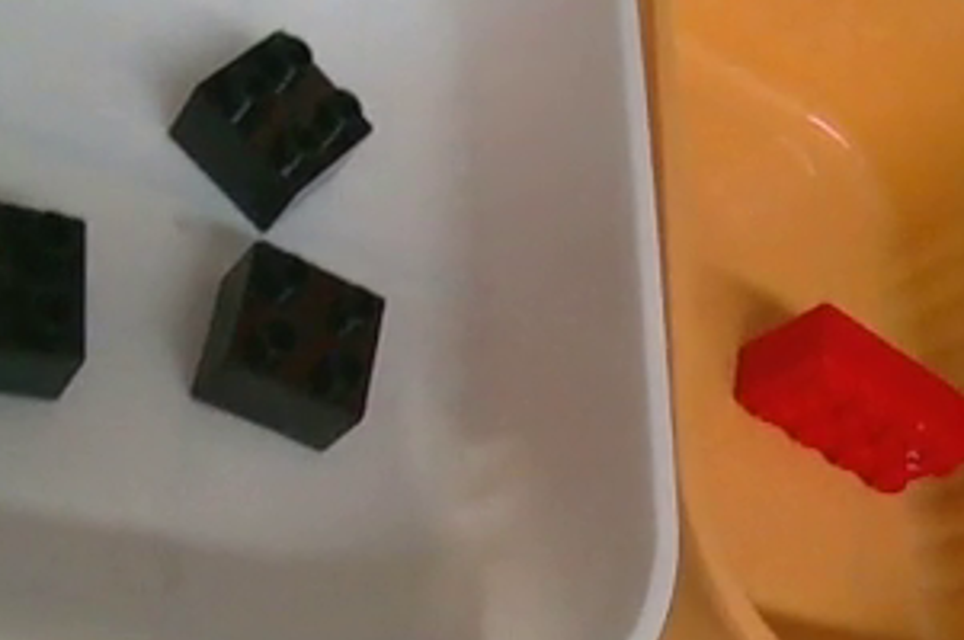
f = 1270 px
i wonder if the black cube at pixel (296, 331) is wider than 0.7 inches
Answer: yes
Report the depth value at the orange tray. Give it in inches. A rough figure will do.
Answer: 17 inches
